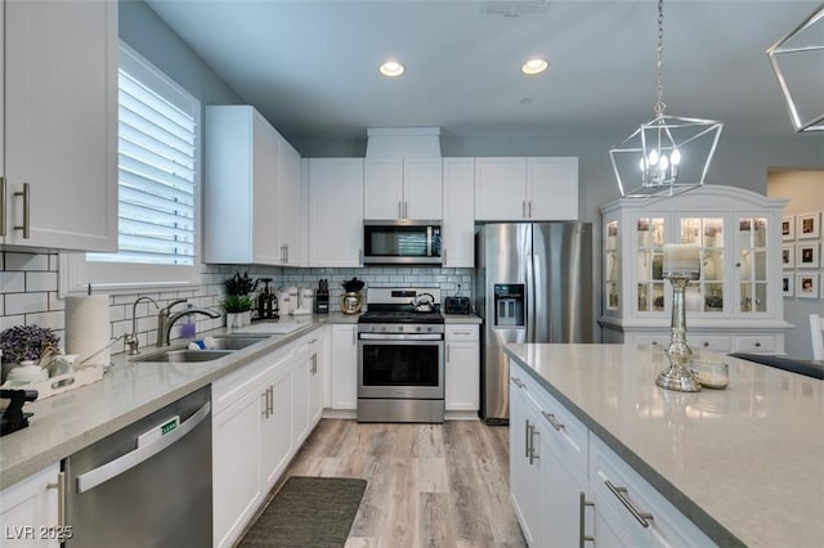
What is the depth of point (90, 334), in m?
1.396
